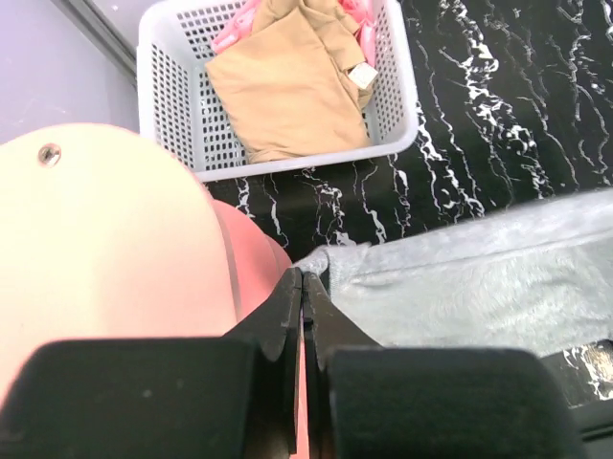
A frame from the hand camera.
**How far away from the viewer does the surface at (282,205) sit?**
By my estimate, the surface at (282,205) is 56.0 centimetres from the camera.

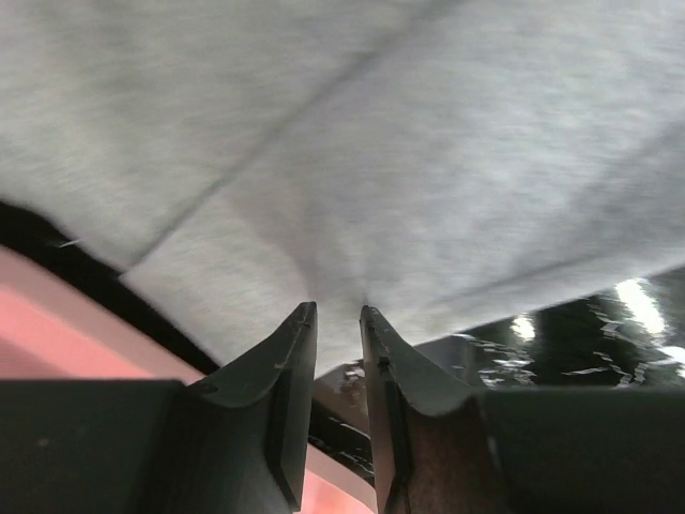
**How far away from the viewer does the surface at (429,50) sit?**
By my estimate, the surface at (429,50) is 10.0 centimetres from the camera.

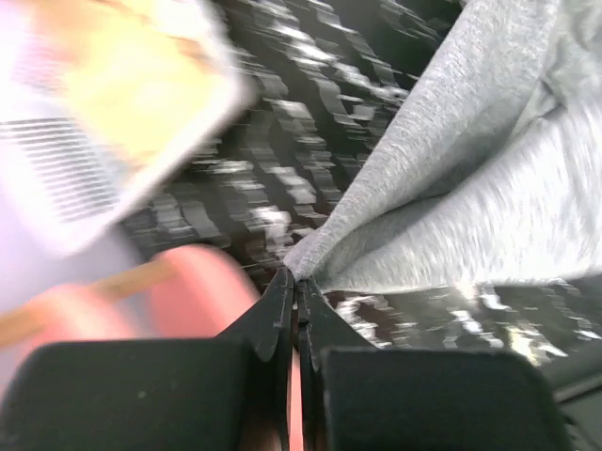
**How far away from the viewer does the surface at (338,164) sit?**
By my estimate, the surface at (338,164) is 40.9 centimetres from the camera.

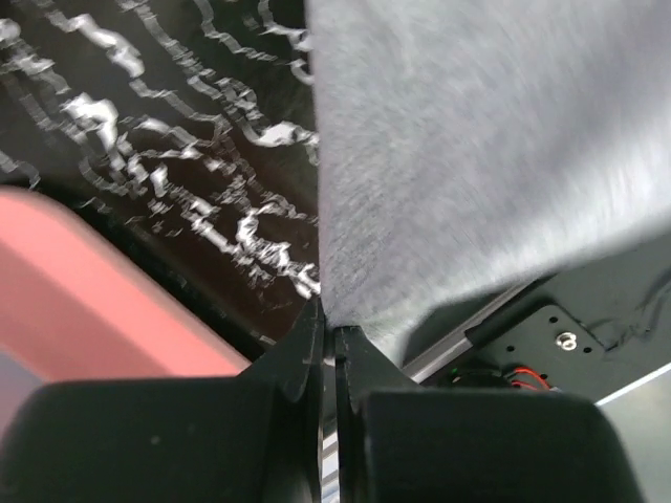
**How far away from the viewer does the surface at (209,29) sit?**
By my estimate, the surface at (209,29) is 26.2 centimetres from the camera.

